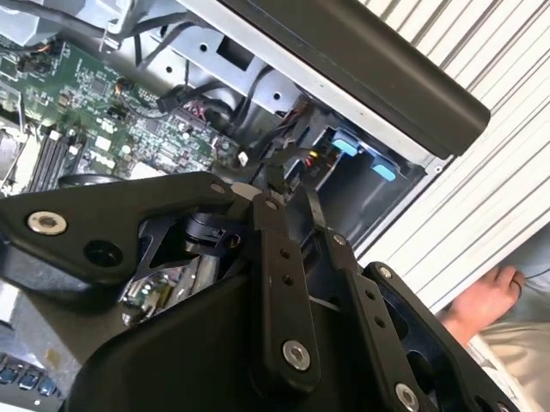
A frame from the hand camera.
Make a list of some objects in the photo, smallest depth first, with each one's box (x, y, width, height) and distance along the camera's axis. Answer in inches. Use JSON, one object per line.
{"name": "black cable", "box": [130, 12, 59, 25], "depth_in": 8.4}
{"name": "black cable", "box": [249, 119, 48, 42], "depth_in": 10.8}
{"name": "black cable", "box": [0, 45, 47, 9], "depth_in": 11.7}
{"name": "black cable", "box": [156, 81, 72, 32], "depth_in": 12.1}
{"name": "black cable", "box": [197, 96, 37, 22], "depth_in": 12.7}
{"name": "green circuit board", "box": [0, 43, 239, 136], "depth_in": 12.7}

